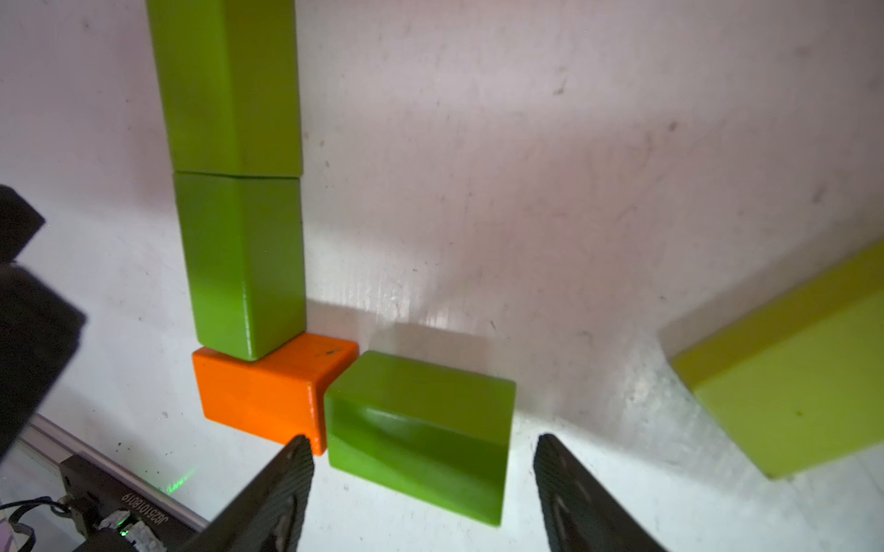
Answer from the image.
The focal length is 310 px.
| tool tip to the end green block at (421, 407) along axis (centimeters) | 0.9 |
